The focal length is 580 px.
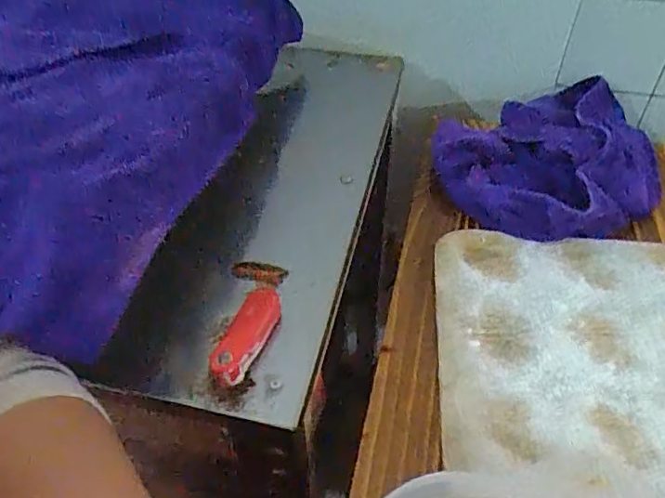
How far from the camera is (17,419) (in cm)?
27.0

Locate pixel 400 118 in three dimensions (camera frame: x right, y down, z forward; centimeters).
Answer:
(8.5, -16.3, 72.0)

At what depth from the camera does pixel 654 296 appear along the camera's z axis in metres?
0.470

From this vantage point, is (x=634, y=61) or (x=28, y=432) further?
(x=634, y=61)

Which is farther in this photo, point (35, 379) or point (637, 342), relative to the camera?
point (637, 342)

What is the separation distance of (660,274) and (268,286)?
13.00 inches

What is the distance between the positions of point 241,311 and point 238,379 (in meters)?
0.044

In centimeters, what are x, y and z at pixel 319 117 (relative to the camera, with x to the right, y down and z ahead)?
(-2.0, -19.9, 87.5)

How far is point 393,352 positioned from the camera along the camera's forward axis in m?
0.441

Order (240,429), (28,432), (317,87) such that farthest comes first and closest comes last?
(317,87), (240,429), (28,432)

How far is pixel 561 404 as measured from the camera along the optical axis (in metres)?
0.401

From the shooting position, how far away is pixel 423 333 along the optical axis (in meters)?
0.455

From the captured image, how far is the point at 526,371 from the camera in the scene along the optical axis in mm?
418

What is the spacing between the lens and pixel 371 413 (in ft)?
1.343

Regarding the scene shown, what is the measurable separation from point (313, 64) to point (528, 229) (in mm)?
347

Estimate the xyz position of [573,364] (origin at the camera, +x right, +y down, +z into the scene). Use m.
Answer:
(0.176, 0.085, 0.423)

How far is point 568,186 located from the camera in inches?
19.55

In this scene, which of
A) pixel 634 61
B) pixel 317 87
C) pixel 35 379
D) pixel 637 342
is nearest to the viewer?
pixel 35 379

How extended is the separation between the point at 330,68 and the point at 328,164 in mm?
341

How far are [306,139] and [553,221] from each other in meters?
0.531

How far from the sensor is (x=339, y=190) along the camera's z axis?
1094 mm

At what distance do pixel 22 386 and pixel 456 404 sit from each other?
0.879 ft

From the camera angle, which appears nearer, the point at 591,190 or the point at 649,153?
the point at 591,190
